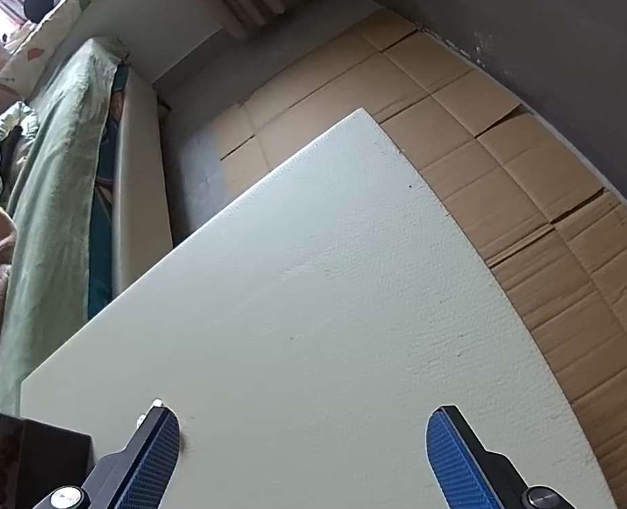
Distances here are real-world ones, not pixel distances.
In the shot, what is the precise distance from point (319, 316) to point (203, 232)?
0.129 meters

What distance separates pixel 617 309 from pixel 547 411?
502mm

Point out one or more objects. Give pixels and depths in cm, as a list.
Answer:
- box [35,467]: 21.9 cm
- floor [565,218]: 59.8 cm

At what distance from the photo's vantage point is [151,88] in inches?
57.17

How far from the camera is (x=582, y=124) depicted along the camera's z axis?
0.576 metres

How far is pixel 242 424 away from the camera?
0.210m

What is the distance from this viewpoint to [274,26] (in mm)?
1440

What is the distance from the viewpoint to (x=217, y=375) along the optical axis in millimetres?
234

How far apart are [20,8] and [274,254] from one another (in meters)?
2.445

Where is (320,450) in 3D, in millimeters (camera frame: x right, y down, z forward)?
(4, 91, 182)

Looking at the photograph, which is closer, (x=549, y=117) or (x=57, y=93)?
(x=549, y=117)

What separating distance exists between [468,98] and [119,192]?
2.530ft

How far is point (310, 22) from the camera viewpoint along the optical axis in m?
1.326

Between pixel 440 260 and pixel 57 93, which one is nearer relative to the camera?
pixel 440 260

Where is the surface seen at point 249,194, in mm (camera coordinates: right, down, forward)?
(-45, -42, 293)

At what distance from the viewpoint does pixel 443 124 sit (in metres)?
0.819

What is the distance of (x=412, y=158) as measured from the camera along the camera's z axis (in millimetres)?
821

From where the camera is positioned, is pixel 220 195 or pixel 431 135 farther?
pixel 220 195
